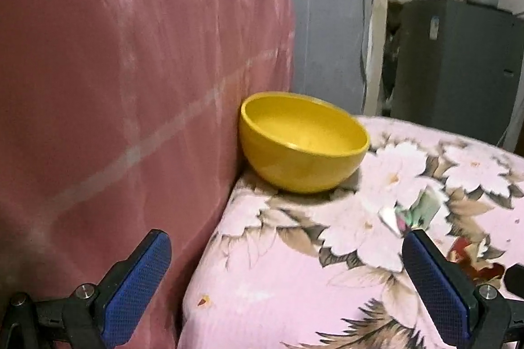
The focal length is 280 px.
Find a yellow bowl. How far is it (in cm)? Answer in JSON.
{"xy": [281, 143], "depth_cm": 22.5}
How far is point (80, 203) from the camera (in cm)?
7.4
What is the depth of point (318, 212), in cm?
24.6
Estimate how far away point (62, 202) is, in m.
0.07
